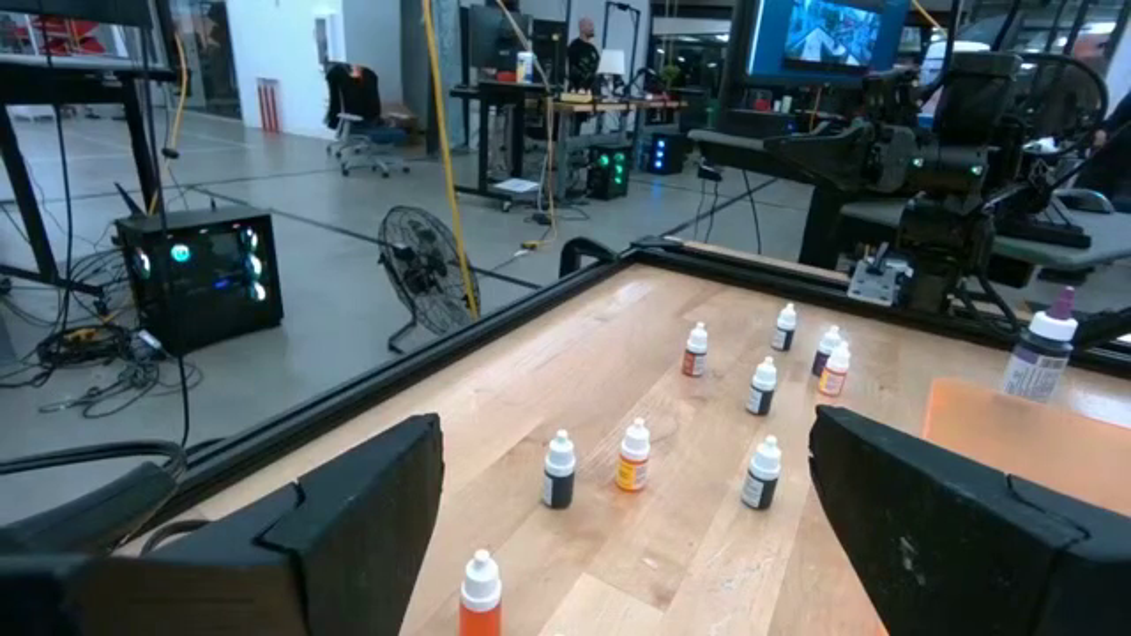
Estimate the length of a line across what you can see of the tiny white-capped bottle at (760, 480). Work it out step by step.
True span ≈ 4.8 cm
Edges: (753, 508), (773, 436)
Span in pixels = √((773 - 753)² + (508 - 436)²) = 75 px
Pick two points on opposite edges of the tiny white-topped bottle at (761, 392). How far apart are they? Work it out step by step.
True span ≈ 4.8 cm
Edges: (757, 414), (768, 357)
Span in pixels = √((768 - 757)² + (414 - 357)²) = 58 px
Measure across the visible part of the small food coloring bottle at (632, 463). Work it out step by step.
True span ≈ 4.8 cm
Edges: (629, 490), (640, 417)
Span in pixels = √((640 - 629)² + (490 - 417)²) = 74 px
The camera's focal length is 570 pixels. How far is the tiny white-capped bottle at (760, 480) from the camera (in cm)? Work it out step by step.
Depth = focal length · true span / span in pixels = 570 · 4.8 / 75 = 36.5 cm
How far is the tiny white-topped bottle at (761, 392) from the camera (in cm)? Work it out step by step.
Depth = focal length · true span / span in pixels = 570 · 4.8 / 58 = 47.2 cm
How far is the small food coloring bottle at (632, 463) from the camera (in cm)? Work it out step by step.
Depth = focal length · true span / span in pixels = 570 · 4.8 / 74 = 37.0 cm
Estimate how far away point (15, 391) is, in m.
1.723
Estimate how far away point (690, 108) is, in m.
4.389
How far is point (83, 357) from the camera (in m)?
1.919
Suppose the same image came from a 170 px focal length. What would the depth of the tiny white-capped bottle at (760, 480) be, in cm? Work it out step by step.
Depth = focal length · true span / span in pixels = 170 · 4.8 / 75 = 10.9 cm
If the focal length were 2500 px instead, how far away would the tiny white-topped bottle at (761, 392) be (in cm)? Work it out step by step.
Depth = focal length · true span / span in pixels = 2500 · 4.8 / 58 = 206.9 cm
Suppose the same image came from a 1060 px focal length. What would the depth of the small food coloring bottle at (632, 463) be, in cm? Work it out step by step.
Depth = focal length · true span / span in pixels = 1060 · 4.8 / 74 = 68.8 cm
